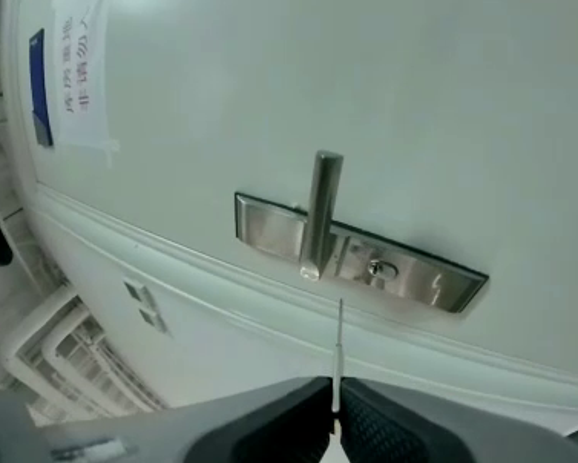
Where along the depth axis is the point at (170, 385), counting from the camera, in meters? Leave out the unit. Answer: 1.10
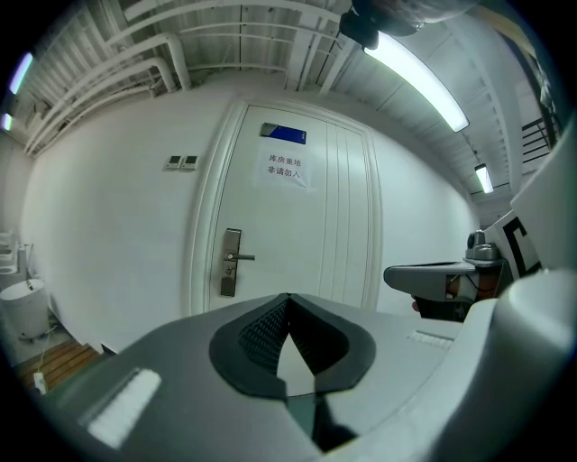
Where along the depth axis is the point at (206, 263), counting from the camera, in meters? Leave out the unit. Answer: 0.58
